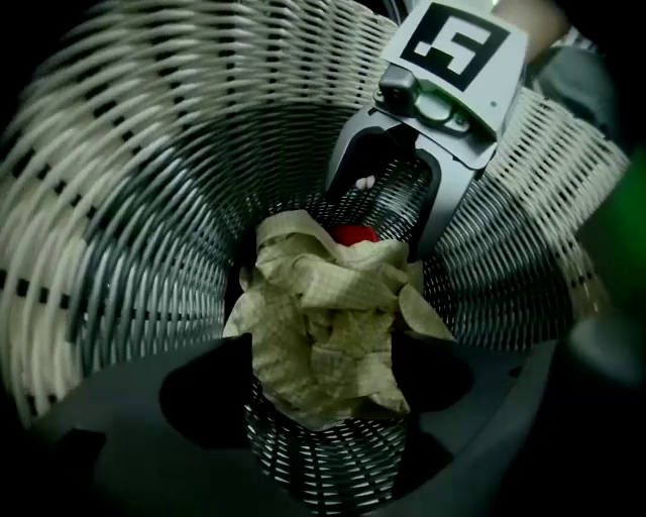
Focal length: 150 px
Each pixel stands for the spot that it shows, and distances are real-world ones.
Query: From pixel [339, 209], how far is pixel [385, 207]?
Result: 8.5cm.
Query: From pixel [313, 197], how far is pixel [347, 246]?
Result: 10.2cm.
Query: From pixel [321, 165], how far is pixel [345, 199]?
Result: 8.0cm.
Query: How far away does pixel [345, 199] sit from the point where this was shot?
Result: 25.9cm.
